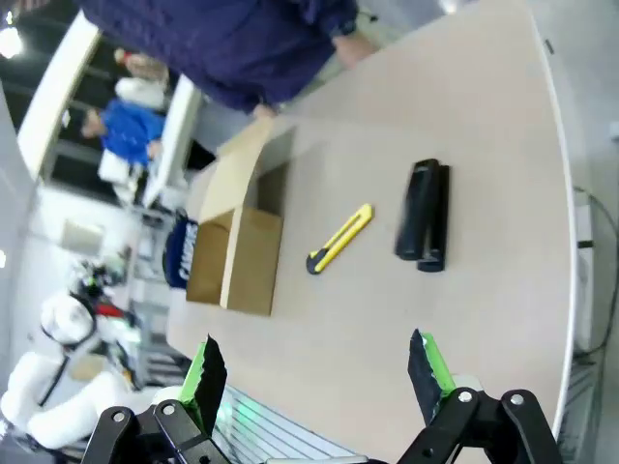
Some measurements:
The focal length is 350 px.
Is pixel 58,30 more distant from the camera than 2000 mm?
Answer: Yes.
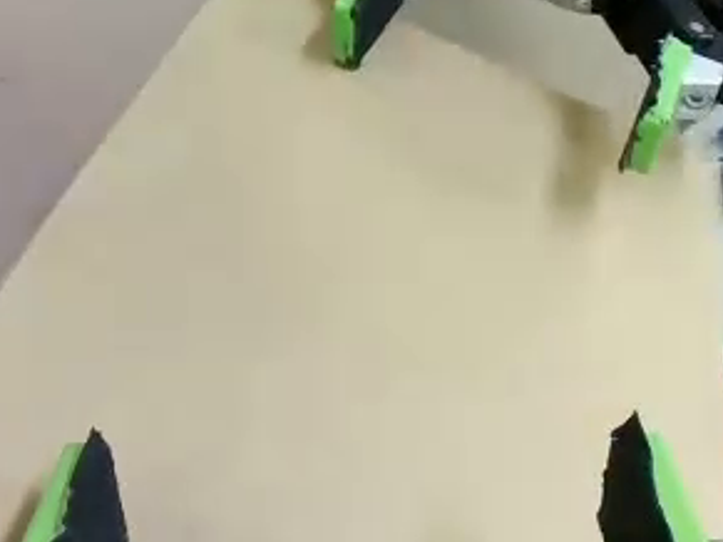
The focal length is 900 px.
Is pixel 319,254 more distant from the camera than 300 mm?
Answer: No.
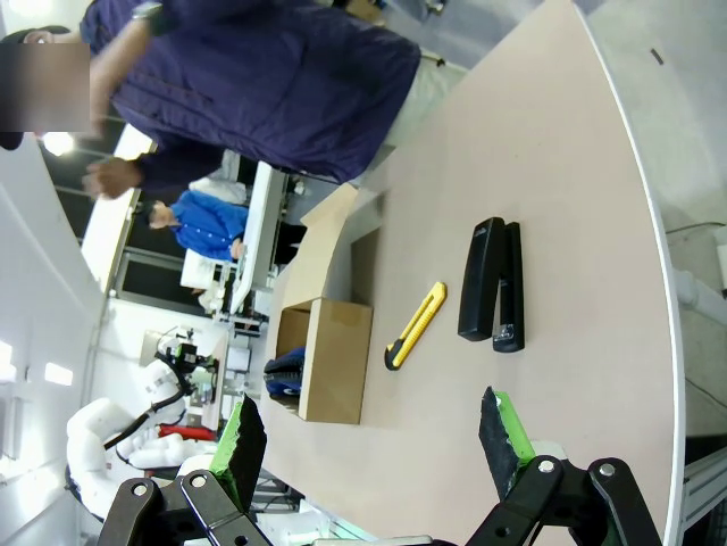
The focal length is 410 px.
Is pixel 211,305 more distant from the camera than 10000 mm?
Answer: No.
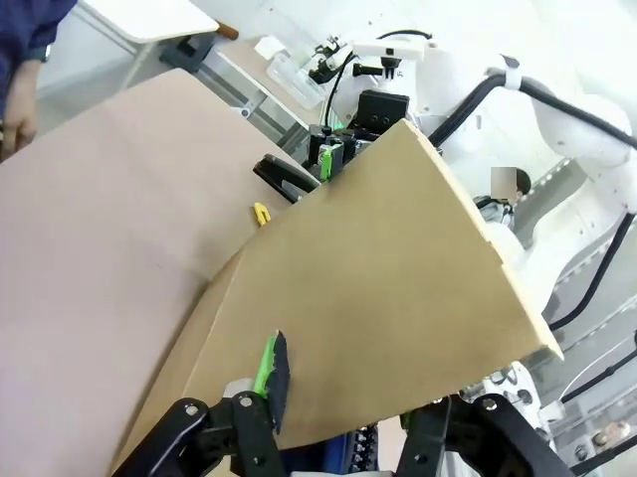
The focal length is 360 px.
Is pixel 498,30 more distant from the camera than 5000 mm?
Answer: No.
